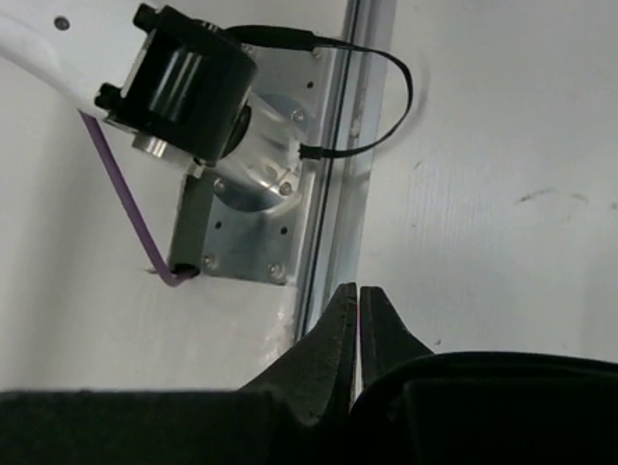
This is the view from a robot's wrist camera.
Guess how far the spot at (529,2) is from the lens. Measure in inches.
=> Roughly 14.9 inches from the viewpoint.
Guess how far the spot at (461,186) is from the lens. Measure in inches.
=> Roughly 14.8 inches from the viewpoint.
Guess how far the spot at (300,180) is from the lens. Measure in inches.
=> Roughly 16.5 inches from the viewpoint.
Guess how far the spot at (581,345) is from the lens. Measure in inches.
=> Roughly 12.8 inches from the viewpoint.
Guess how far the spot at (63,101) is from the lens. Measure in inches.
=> Roughly 22.0 inches from the viewpoint.
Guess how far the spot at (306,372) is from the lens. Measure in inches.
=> Roughly 3.4 inches from the viewpoint.
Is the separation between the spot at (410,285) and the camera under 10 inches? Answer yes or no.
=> No.
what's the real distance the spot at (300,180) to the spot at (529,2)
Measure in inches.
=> Looks like 8.5 inches.
